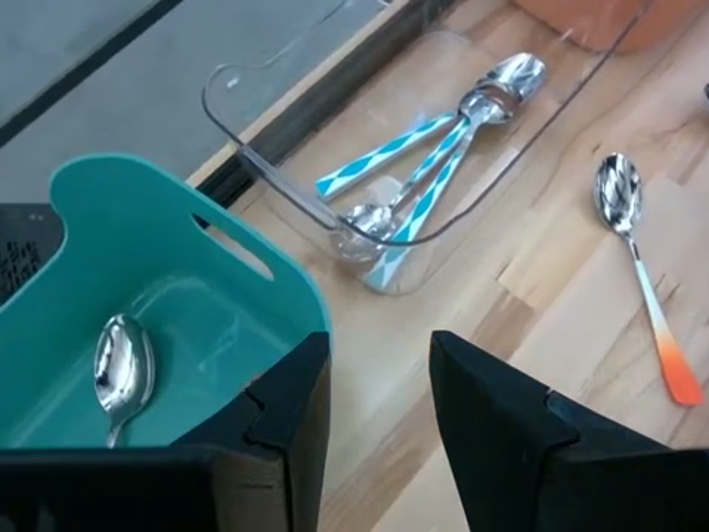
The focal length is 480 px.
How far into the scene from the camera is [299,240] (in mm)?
351

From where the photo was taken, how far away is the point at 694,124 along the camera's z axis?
1.232 ft

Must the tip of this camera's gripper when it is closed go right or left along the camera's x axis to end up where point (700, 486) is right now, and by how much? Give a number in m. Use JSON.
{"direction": "right", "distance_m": 0.021}

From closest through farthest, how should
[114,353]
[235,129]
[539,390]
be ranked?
1. [539,390]
2. [114,353]
3. [235,129]

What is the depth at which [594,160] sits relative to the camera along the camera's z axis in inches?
14.46

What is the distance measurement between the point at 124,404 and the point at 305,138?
235 millimetres

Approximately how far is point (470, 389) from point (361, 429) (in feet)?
0.754

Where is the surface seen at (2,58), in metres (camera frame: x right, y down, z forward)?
(-1.227, -0.723, 1.609)

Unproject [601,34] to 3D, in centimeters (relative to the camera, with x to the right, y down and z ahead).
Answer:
(19.6, -18.3, 38.6)

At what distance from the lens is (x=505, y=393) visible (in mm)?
75

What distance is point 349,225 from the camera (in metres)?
0.332

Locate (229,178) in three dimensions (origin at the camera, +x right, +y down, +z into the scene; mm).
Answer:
(-95, -66, 359)

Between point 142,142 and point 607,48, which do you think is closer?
point 607,48

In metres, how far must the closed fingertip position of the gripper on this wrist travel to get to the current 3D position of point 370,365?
0.208

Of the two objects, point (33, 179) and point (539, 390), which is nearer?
point (539, 390)

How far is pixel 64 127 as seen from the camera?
147.1 centimetres

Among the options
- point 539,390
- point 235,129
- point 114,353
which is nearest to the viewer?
point 539,390

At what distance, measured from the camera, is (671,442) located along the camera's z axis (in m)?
0.286

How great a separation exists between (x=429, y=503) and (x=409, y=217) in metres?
0.183

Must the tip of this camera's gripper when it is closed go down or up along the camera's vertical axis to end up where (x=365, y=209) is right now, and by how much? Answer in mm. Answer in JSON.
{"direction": "up", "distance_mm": 61}

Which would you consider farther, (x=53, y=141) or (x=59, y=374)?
(x=53, y=141)

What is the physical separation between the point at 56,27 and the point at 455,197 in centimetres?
189.6

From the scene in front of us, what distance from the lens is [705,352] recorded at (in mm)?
306

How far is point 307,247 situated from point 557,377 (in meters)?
0.187

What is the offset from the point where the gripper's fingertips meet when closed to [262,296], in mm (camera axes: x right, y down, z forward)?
(-63, -2, 181)

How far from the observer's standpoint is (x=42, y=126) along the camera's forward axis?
1.479 m

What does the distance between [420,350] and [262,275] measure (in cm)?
11.9
